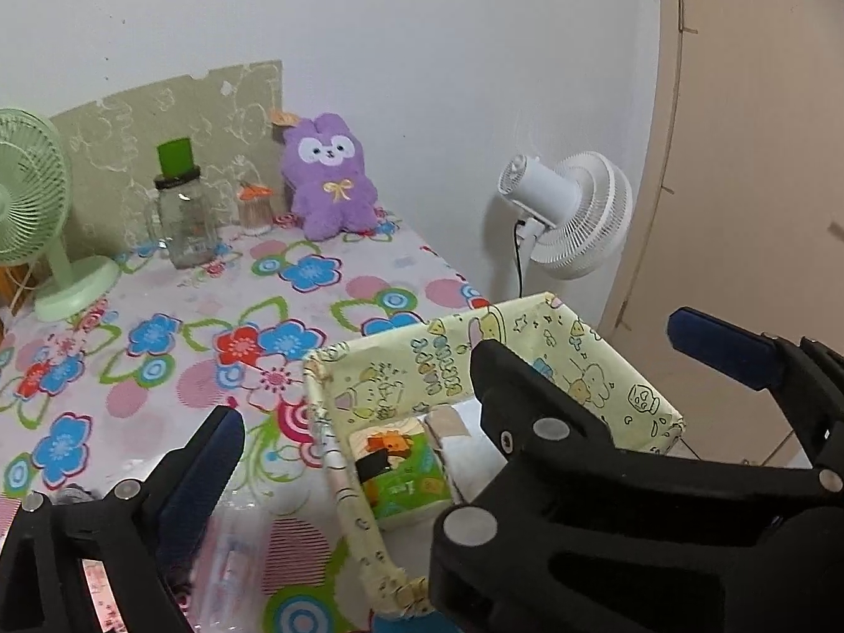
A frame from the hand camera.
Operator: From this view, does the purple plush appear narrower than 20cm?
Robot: yes
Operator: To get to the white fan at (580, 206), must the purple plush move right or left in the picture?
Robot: right
